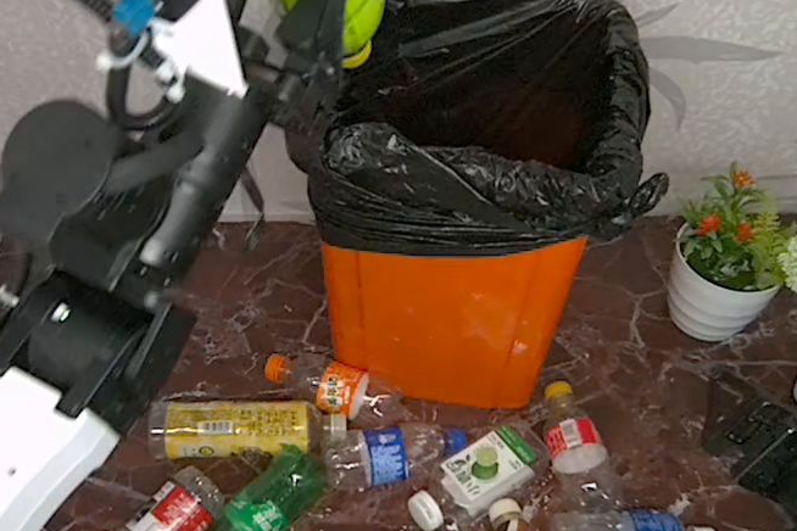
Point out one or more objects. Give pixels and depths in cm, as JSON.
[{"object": "white green lime drink bottle", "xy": [500, 460], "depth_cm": 95.6}, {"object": "white pot with flowers", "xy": [734, 251], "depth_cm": 100.5}]
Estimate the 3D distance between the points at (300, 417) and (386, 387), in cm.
10.6
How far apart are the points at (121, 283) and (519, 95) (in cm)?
66.0
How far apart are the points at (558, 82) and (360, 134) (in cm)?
32.6
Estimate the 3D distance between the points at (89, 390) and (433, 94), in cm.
66.2
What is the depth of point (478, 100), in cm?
100.7
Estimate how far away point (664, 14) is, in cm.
103.9
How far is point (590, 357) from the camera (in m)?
1.091
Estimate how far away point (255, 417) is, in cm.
96.6
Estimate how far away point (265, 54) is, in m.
0.475
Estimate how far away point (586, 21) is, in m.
0.912
